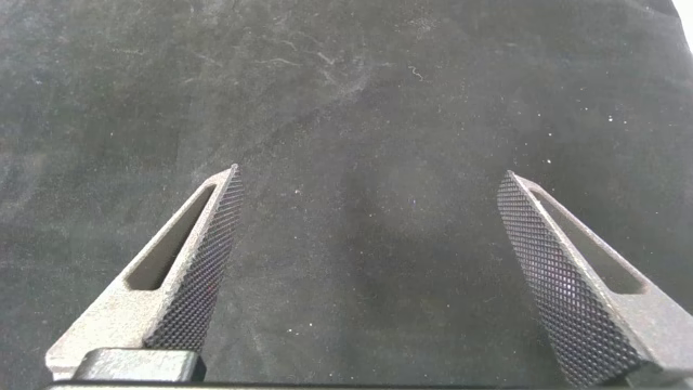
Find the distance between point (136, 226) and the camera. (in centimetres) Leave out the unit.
20.5
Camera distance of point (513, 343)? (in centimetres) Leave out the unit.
18.8
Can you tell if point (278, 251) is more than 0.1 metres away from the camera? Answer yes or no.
yes
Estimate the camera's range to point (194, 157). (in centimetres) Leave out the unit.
22.1
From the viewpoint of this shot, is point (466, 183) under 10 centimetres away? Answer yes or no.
no
